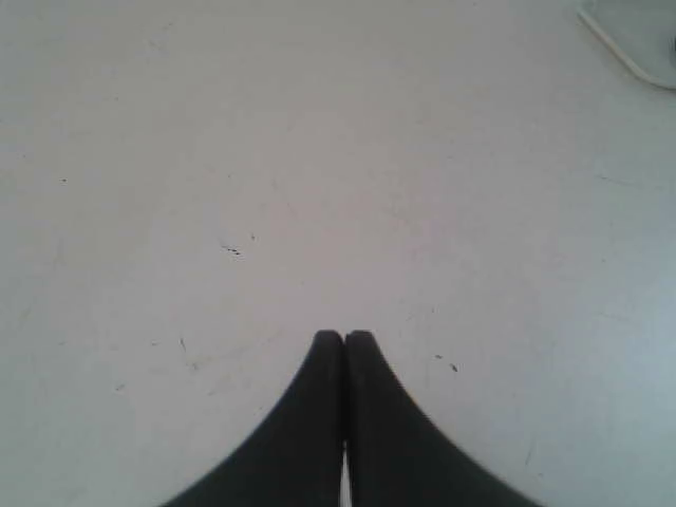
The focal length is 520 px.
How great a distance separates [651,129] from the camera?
0.420m

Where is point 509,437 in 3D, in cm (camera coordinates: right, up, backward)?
(7.8, -9.3, -23.5)

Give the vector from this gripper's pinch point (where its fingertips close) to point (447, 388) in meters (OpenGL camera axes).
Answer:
(0.052, -0.045, -0.132)

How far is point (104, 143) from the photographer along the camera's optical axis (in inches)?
15.64

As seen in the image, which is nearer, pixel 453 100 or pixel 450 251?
pixel 450 251

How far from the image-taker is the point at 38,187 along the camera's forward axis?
35.9cm

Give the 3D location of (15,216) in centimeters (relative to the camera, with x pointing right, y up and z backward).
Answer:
(-20.6, 0.9, -33.8)

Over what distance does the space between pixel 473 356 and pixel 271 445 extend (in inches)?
8.30

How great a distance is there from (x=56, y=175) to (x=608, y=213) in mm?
378

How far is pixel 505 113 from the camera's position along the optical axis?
0.434 meters

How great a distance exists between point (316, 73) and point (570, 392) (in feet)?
1.138

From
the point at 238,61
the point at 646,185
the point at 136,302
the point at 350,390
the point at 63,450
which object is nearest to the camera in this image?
the point at 350,390

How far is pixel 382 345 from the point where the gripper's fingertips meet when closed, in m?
0.153

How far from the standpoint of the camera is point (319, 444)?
73 mm

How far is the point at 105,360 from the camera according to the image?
263 millimetres

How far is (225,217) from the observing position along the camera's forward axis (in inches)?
13.32

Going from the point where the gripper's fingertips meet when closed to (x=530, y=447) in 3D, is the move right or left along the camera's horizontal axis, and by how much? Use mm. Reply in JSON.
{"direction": "right", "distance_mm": 84}

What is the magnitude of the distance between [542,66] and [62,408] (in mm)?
474

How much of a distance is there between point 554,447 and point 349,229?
0.164 m

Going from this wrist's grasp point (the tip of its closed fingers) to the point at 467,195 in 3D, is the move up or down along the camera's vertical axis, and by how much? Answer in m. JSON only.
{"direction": "up", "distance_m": 0.055}

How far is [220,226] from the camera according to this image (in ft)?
1.089

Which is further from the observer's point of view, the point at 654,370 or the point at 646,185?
the point at 646,185

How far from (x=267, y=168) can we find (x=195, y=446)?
202mm

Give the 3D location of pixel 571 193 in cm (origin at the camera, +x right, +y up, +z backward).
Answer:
(16.2, 2.5, -36.0)

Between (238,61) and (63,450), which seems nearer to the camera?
(63,450)

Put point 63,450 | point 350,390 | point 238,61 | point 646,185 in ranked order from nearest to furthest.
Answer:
point 350,390 < point 63,450 < point 646,185 < point 238,61

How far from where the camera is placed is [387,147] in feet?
1.302
